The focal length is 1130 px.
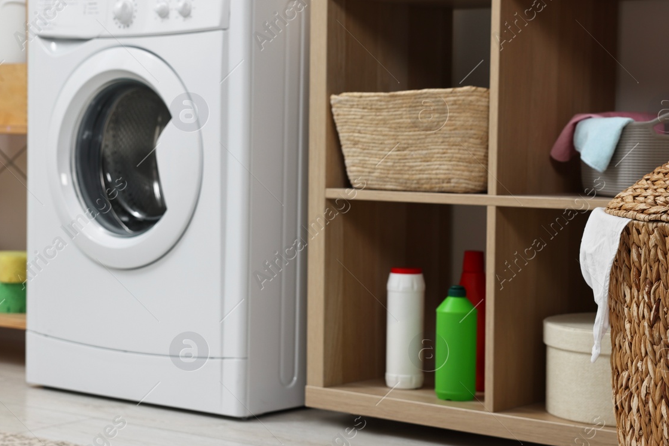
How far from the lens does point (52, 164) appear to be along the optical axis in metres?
2.33

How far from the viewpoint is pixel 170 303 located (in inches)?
86.3

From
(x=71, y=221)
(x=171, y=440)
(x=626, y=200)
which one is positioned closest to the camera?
(x=626, y=200)

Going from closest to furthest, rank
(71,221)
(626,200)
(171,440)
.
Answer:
1. (626,200)
2. (171,440)
3. (71,221)

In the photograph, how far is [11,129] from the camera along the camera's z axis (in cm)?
252

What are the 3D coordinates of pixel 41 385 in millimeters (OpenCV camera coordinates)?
(-637, 353, 2433)

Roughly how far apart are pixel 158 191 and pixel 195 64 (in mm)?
313

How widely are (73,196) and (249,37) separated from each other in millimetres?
525

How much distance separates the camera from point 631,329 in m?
1.44

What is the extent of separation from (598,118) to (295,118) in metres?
0.61

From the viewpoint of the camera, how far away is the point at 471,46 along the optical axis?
2.37 meters

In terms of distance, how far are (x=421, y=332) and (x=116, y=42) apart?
83cm

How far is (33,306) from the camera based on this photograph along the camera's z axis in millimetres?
2406

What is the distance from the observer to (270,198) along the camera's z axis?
2.15 meters

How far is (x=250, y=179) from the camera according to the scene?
6.91 ft

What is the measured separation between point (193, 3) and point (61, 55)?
36 cm

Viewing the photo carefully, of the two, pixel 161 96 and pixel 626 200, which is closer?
pixel 626 200

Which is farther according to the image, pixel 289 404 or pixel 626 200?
pixel 289 404

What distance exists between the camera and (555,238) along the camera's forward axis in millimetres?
2035

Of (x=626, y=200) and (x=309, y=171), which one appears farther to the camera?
(x=309, y=171)

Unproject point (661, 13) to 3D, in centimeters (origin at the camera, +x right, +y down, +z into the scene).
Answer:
(62, -40, 214)

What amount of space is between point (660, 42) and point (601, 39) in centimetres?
11

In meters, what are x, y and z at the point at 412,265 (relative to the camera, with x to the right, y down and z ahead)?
(0.16, 0.09, 2.33)
